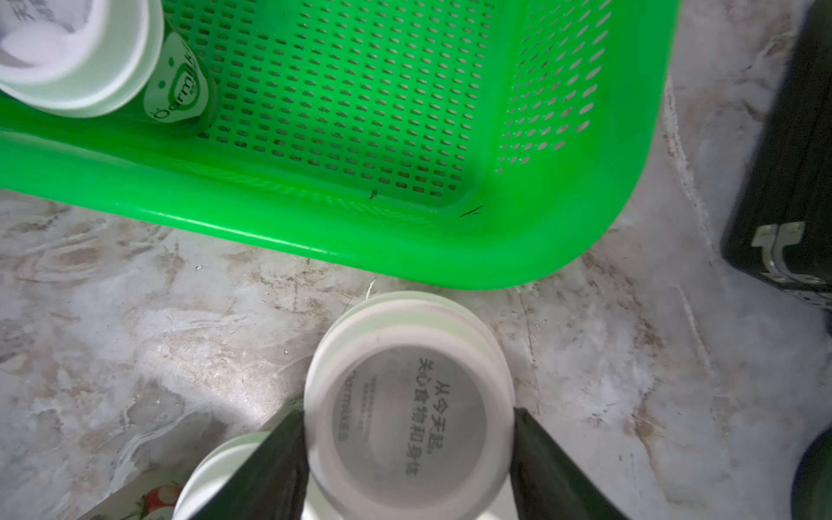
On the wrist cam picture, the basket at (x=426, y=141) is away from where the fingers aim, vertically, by 6.6 cm up.
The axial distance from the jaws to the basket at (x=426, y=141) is 14.4 cm.
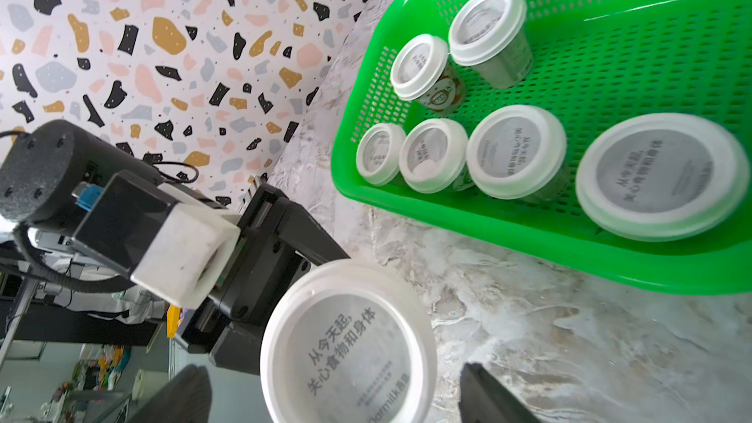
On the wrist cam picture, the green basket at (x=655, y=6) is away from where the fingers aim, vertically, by 10.7 cm up.
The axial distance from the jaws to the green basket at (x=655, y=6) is 24.7 cm.
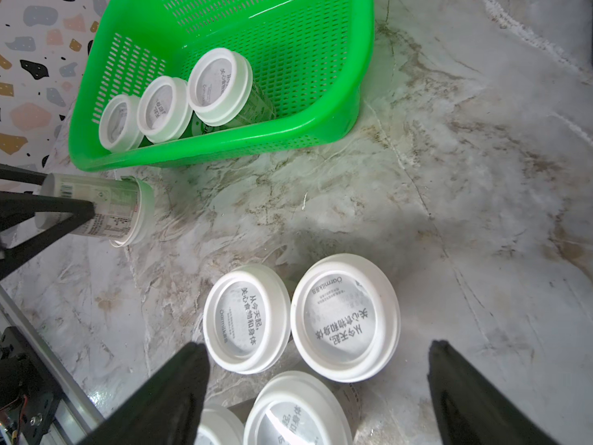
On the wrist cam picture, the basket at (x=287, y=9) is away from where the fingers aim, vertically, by 13.5 cm up.
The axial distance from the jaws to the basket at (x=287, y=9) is 36.5 cm.
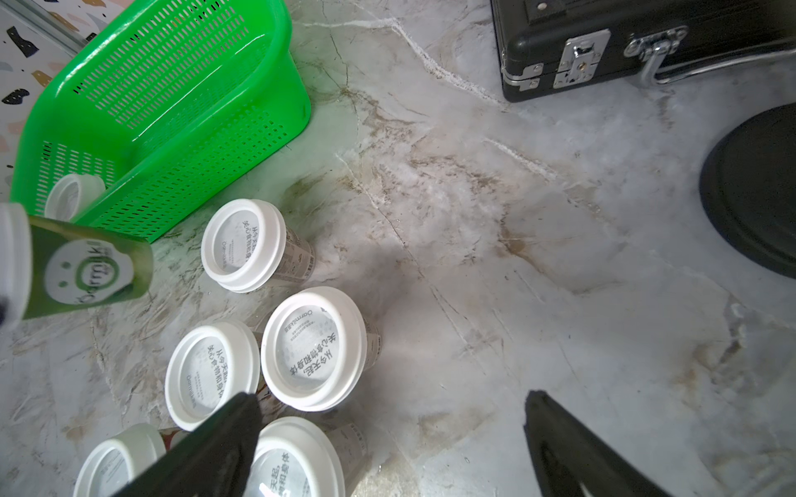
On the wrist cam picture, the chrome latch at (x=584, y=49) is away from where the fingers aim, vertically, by 11.7 cm up.
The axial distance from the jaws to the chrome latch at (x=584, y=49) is 17.8 cm.
